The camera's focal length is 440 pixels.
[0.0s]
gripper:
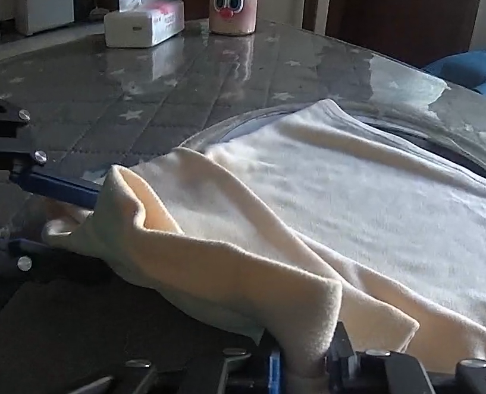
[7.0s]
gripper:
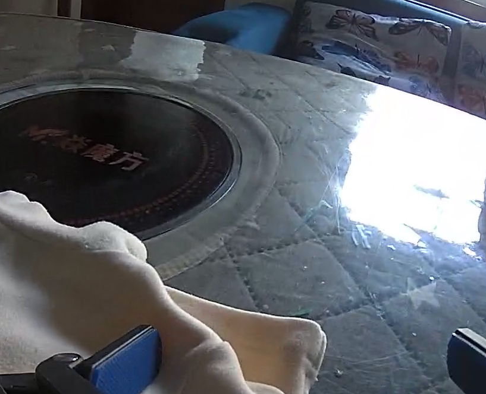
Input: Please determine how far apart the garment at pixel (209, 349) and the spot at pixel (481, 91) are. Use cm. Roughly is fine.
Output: 175 centimeters.
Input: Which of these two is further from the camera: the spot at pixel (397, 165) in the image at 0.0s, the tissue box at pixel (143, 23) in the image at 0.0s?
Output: The tissue box at pixel (143, 23) in the image at 0.0s.
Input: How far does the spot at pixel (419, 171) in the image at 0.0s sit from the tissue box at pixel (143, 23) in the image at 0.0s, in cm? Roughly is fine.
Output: 47 centimeters.
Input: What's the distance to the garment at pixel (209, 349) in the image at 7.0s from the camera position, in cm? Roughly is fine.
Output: 14 centimeters.
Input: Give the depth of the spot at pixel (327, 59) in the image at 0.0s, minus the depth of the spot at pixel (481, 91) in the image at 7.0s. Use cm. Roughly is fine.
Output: -92 centimeters.
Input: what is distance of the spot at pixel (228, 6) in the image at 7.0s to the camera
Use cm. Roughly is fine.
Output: 196 centimeters.
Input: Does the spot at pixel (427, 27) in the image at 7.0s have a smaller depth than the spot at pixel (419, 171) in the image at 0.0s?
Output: No.
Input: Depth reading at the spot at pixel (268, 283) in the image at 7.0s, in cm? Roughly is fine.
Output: 21 centimeters.
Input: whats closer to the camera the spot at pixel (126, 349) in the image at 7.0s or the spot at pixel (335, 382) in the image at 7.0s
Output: The spot at pixel (126, 349) in the image at 7.0s.
